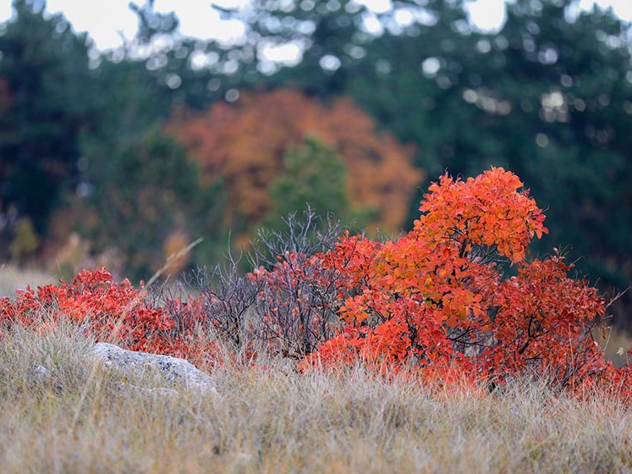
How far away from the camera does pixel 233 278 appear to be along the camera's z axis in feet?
39.9

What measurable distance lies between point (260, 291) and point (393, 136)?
1569 inches

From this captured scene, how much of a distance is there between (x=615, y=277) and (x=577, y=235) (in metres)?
2.58

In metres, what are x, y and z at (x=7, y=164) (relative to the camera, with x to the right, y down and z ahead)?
(-11.03, -2.58, 54.51)

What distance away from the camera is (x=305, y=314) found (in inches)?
464

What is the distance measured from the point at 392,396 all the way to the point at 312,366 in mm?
1454

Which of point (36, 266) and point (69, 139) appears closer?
point (36, 266)

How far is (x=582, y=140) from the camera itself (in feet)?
164

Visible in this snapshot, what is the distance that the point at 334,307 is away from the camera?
11718 millimetres

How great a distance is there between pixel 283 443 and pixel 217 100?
50862 mm

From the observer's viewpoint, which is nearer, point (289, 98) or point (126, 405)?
point (126, 405)

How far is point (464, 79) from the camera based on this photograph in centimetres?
5490

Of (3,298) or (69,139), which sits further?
(69,139)

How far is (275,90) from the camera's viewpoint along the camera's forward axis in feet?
181

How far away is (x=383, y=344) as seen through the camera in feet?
34.2

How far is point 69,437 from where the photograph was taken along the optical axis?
23.3ft

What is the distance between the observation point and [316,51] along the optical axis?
60.2 m

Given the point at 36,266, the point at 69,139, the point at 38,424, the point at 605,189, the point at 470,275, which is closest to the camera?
the point at 38,424

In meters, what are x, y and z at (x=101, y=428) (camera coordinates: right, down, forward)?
(-1.07, 0.96, 7.63)

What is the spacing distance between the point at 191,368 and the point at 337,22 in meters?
51.7

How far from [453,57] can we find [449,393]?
45.9 m

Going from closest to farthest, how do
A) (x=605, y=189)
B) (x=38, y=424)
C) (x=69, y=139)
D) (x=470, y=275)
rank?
(x=38, y=424), (x=470, y=275), (x=605, y=189), (x=69, y=139)

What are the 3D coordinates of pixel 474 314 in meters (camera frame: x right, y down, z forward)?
(1.14, 0.56, 10.95)
